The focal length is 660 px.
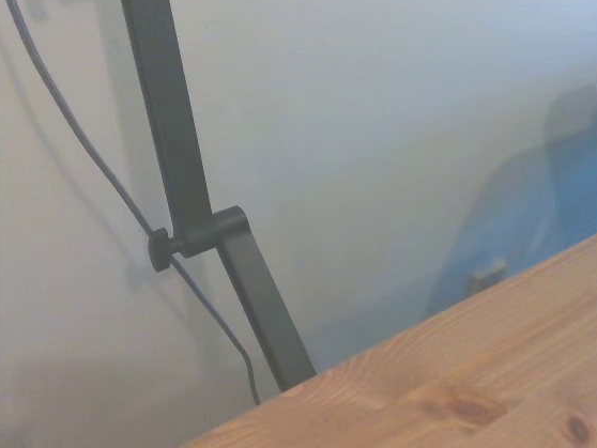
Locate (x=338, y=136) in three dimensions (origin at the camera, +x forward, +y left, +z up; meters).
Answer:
(0.734, -0.045, 0.098)

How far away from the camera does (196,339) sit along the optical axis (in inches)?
30.59

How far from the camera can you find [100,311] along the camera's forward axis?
0.669 meters

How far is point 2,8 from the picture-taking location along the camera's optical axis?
46.8 cm

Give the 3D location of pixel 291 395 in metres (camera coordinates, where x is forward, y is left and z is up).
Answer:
(0.404, 0.004, -0.106)

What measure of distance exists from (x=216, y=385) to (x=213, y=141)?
1.174 feet

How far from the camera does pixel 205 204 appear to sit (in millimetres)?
473

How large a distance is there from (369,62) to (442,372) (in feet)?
1.261

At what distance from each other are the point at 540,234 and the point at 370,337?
14.84 inches

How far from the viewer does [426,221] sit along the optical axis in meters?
0.929

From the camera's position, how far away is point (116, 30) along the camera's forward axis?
52.2 cm

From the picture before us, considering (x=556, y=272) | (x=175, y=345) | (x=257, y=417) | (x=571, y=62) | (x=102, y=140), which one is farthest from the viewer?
(x=571, y=62)

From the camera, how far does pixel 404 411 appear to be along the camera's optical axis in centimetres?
39.9

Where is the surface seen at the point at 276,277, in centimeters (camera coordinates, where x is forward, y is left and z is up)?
(80.8, 2.7, -6.6)

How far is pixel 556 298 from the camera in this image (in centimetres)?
48.7

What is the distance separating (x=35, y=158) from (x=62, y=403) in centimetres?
30.1

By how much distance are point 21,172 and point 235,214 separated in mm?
191

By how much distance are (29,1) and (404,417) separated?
38.3cm

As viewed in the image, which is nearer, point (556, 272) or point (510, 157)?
point (556, 272)

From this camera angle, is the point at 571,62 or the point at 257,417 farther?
the point at 571,62

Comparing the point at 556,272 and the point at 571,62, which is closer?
the point at 556,272

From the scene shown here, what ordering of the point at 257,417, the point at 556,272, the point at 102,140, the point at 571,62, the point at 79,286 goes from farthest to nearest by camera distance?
the point at 571,62 > the point at 79,286 > the point at 102,140 > the point at 556,272 > the point at 257,417

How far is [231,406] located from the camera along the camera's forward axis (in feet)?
2.934
